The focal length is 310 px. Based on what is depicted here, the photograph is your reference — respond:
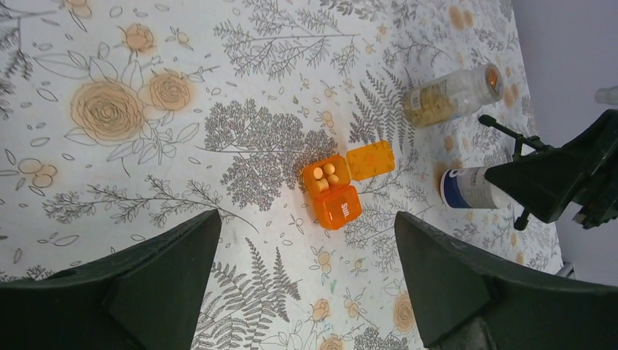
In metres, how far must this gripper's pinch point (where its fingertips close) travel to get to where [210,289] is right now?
0.115

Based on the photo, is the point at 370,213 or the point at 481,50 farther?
the point at 481,50

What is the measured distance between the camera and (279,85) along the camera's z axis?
0.274 meters

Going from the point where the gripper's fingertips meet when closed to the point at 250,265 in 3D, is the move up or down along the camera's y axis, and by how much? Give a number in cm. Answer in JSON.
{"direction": "down", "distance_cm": 4.8}

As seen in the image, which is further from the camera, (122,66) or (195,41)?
(195,41)

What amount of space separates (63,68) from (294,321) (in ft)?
0.781

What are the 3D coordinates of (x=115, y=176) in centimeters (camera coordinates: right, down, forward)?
(-12.2, -0.1, 19.4)

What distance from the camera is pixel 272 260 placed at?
0.251m

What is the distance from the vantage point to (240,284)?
233mm

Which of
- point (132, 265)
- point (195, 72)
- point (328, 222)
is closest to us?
point (132, 265)

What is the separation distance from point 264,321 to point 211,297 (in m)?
0.048

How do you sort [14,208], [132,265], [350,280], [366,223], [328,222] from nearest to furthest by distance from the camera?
1. [132,265]
2. [14,208]
3. [328,222]
4. [350,280]
5. [366,223]

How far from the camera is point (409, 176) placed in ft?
1.203

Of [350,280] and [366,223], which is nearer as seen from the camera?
[350,280]

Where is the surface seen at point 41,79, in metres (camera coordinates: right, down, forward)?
(-0.155, -0.057, 0.178)

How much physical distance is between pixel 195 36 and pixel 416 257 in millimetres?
219

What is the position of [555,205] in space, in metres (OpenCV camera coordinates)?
(0.212, 0.024, 0.269)

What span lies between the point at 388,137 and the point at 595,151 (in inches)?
6.92

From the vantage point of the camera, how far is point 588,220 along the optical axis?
25.9 cm

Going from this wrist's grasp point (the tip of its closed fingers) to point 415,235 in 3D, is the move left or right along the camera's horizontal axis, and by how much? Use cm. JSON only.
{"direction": "right", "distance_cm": 4.3}

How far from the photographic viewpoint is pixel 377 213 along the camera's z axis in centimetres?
32.8

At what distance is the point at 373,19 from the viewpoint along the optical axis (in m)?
0.362

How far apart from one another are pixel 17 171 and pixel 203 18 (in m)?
0.159

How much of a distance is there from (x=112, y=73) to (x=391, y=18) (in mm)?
319

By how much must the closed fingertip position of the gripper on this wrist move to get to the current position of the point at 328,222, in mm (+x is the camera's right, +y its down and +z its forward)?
(17, 18, 113)

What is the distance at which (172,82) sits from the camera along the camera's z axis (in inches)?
8.70

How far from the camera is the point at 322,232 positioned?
0.929 ft
